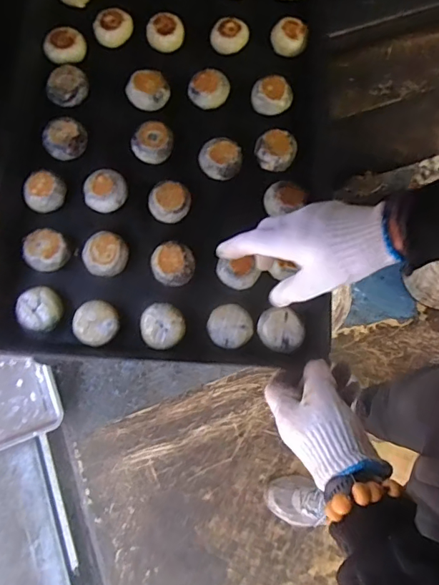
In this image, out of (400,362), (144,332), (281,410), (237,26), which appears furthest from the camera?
(400,362)

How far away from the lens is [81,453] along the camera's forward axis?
123.6 centimetres

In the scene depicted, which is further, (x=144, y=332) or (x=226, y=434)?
(x=226, y=434)

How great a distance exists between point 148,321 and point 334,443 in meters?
0.24

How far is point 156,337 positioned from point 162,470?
2.661 feet

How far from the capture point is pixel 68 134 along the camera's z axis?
57.8 cm

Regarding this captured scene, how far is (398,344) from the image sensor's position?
1.32 metres

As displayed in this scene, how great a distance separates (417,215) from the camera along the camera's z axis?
383 mm

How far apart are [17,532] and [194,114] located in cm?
113.9

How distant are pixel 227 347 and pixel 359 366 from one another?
878mm

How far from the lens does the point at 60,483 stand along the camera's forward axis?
124.0 centimetres

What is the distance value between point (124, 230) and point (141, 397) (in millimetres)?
796

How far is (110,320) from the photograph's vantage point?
1.750ft

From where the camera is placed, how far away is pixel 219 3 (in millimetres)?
671

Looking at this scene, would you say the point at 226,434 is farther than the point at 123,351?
Yes

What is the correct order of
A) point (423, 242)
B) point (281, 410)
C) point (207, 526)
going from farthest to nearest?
point (207, 526) → point (281, 410) → point (423, 242)

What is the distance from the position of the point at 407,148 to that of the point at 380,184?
79 mm

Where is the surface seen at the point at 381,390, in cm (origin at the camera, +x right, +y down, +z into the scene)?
(32.6, 19.8, 92.5)

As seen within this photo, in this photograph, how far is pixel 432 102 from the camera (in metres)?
0.66

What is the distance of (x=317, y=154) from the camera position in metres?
0.62

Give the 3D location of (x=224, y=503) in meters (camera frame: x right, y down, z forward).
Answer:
(0.012, 0.543, 1.180)

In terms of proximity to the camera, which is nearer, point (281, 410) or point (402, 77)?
point (281, 410)

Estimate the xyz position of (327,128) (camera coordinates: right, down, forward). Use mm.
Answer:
(147, -223, 625)
